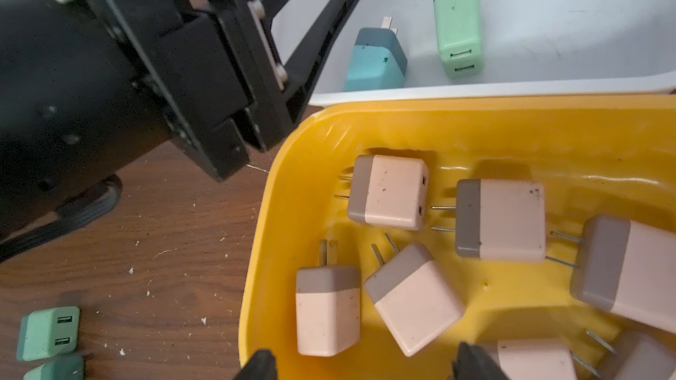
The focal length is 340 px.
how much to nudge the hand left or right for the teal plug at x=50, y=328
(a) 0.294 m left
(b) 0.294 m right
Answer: (a)
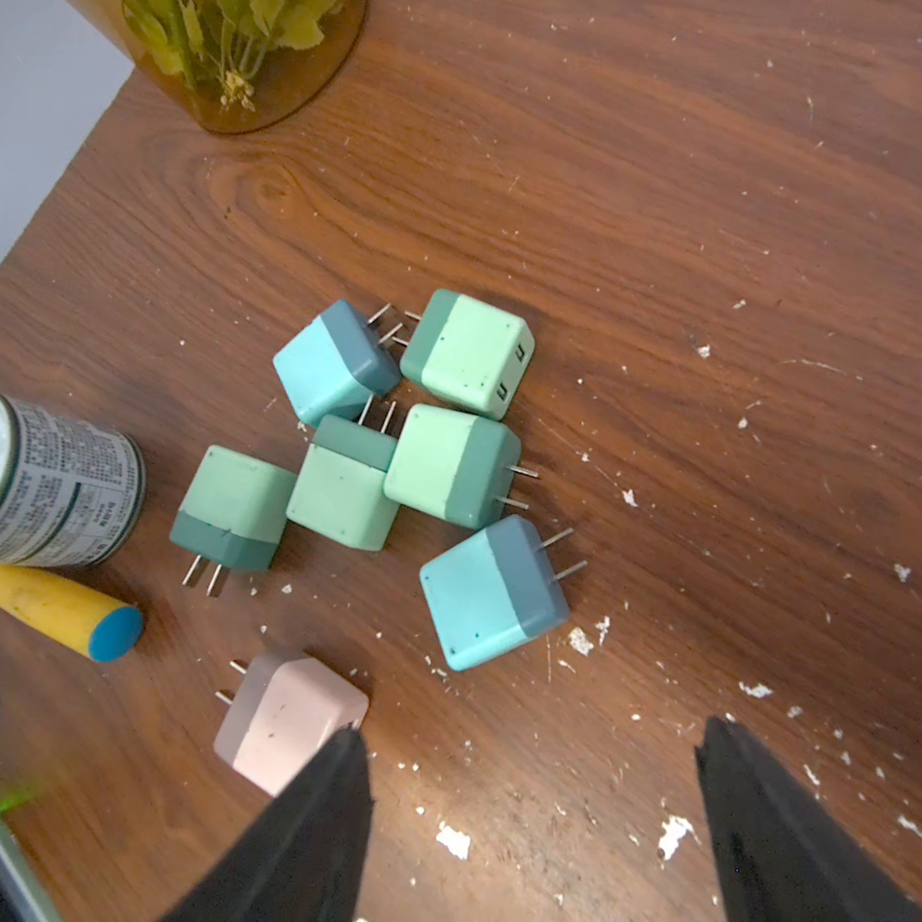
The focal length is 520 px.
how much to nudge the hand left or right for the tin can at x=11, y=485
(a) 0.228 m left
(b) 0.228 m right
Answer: (a)
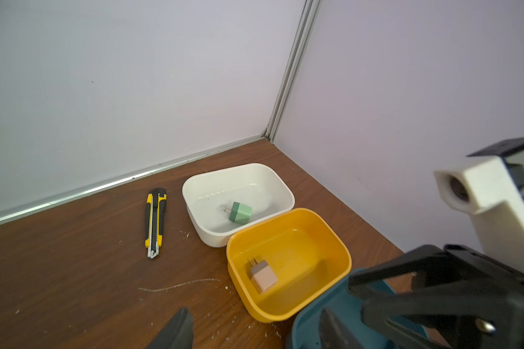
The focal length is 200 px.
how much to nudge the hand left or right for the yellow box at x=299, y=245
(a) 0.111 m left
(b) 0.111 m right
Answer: (b)
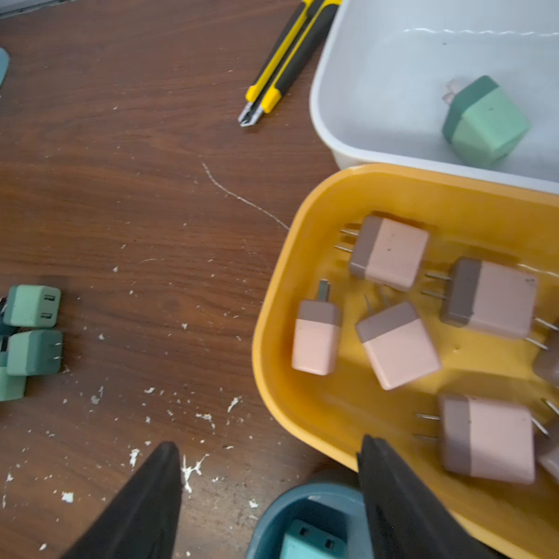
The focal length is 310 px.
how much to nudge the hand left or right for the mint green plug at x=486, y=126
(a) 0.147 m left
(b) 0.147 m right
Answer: (b)
